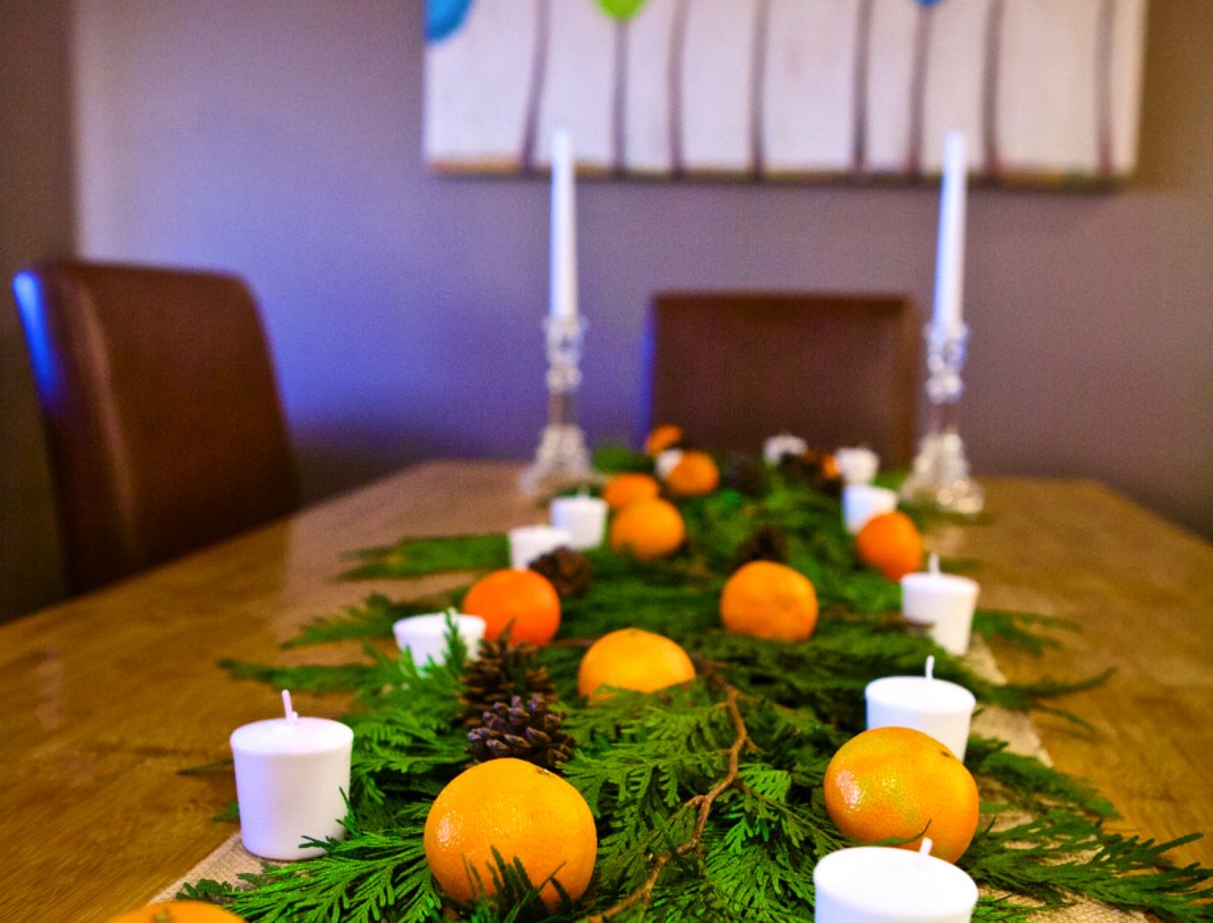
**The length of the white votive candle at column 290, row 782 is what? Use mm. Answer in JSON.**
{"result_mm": 66}

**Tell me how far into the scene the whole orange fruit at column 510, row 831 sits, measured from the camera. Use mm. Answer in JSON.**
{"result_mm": 638}

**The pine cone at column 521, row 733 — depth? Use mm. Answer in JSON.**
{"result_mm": 707}

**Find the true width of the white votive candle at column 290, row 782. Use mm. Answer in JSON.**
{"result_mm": 45}

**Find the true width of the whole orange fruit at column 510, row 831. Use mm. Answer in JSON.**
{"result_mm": 63}

